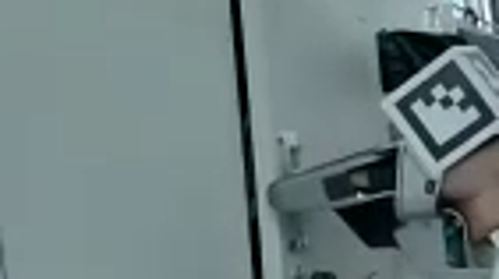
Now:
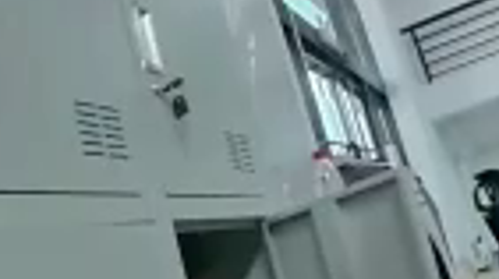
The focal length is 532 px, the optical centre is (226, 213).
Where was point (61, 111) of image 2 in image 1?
out of view
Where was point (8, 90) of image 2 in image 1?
out of view
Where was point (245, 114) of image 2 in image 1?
out of view
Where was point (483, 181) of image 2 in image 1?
out of view
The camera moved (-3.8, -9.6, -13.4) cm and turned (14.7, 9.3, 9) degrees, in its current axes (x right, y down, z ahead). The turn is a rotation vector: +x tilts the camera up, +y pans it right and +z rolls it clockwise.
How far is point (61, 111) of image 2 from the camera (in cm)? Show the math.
Match in image 1: out of view, so can't triangulate
Estimated depth ≈ 52.8 cm
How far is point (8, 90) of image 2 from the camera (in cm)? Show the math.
Match in image 1: out of view, so can't triangulate
Estimated depth ≈ 47.7 cm
